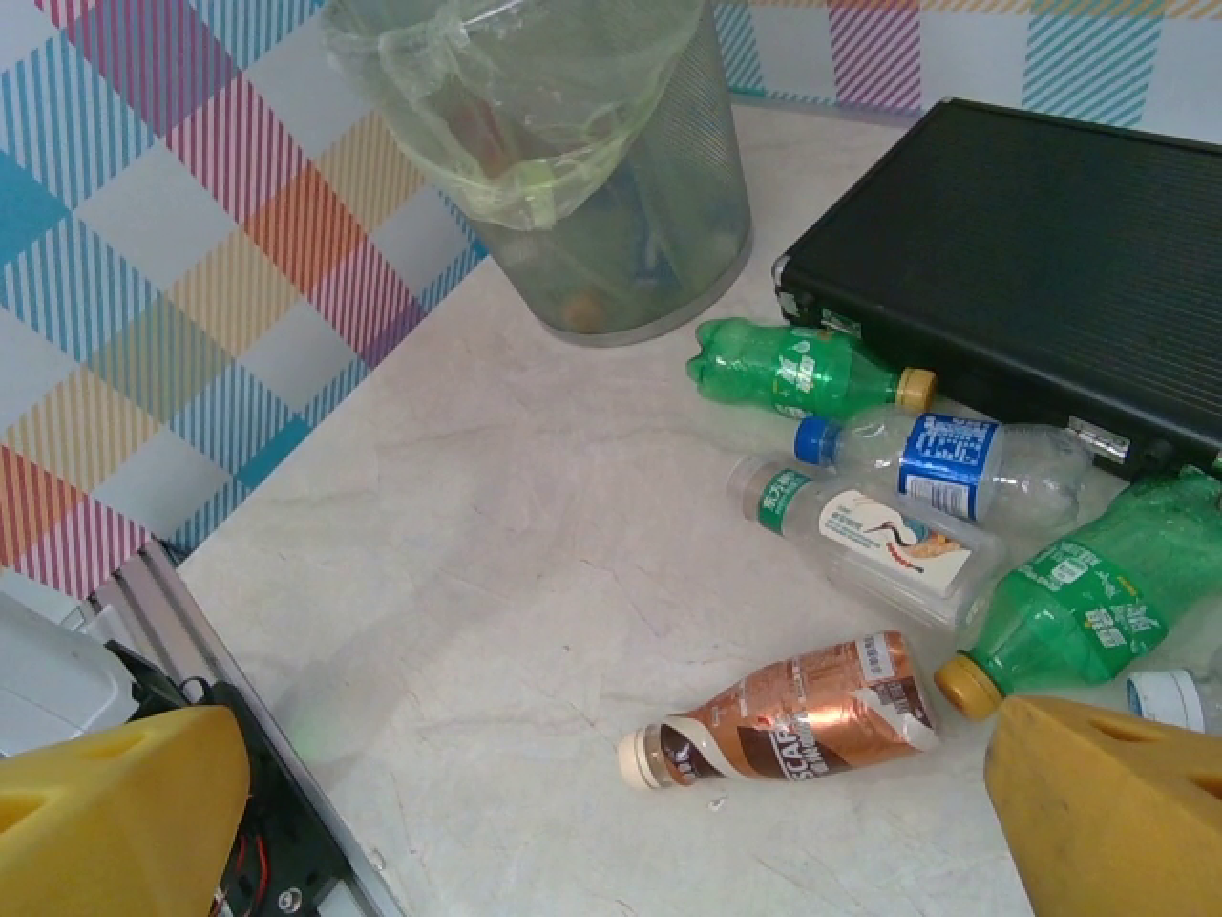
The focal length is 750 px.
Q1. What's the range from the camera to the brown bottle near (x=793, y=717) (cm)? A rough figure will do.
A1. Approximately 36 centimetres.

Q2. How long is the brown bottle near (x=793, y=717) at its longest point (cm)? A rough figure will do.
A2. I'd guess 16 centimetres.

